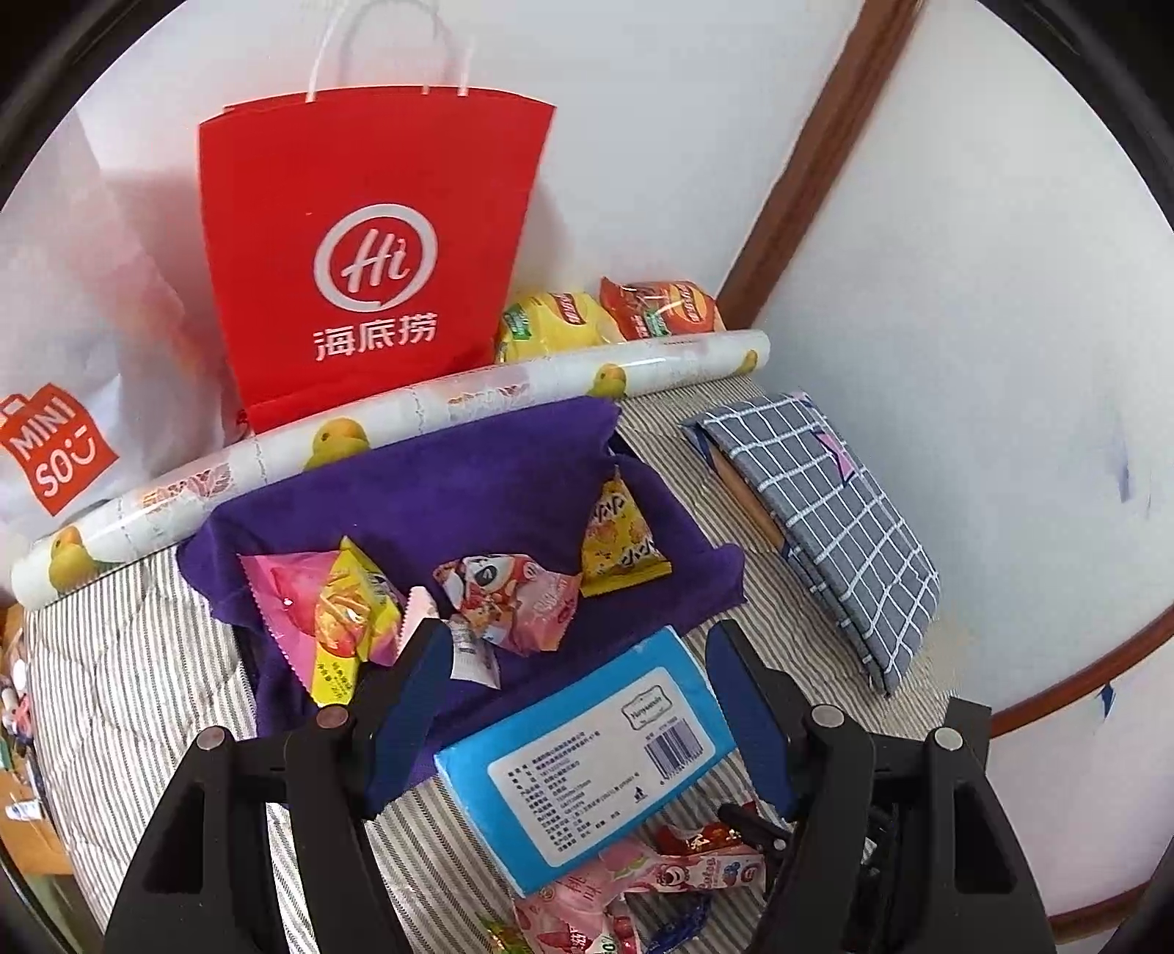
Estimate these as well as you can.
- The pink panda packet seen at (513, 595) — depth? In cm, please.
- About 26.8 cm.
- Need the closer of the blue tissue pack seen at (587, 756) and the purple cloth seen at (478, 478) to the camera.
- The blue tissue pack, by the look of it.
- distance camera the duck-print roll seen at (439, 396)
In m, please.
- It's about 0.324 m away.
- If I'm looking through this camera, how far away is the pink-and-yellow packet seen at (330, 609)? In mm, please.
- Close to 207 mm.
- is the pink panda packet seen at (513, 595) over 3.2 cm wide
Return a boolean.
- True
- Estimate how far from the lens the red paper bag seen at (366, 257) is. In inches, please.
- The camera is 9.4 in from the red paper bag seen at (366, 257).
